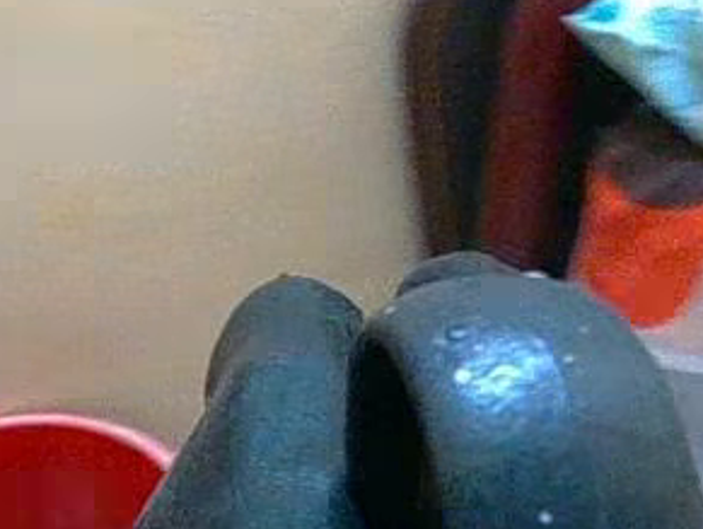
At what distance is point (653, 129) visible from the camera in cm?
53.5

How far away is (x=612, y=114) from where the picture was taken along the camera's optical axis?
566 mm

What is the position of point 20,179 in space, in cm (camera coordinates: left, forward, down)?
(21.5, 62.8, -5.5)

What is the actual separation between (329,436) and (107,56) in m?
0.571

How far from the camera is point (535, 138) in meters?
0.588

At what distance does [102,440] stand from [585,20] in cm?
44.8

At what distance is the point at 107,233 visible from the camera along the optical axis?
67.1 centimetres

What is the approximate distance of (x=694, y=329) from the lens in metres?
0.504

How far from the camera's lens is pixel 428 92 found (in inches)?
25.00

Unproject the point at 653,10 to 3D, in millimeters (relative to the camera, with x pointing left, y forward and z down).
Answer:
(-156, 506, -131)

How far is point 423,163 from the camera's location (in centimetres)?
67.0

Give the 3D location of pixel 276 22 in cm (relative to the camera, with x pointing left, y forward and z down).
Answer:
(4.7, 62.2, -15.5)

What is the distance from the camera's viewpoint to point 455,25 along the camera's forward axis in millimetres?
608

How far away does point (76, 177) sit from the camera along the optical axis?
640mm
